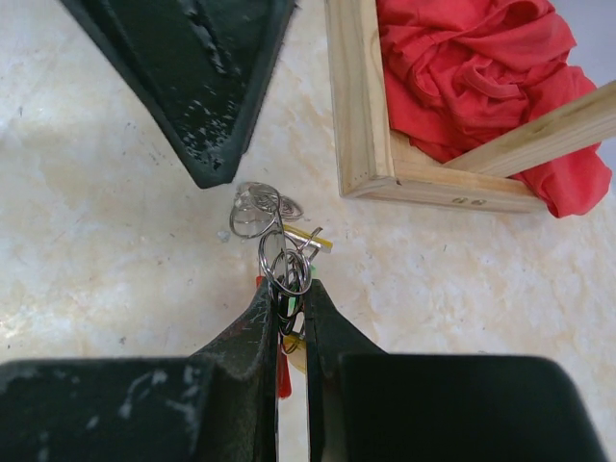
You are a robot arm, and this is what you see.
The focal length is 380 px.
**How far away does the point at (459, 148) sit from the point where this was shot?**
353 mm

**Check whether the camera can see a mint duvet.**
no

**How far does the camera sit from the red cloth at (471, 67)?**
292 mm

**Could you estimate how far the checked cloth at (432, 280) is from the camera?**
I can't answer that: there isn't a checked cloth in the photo.

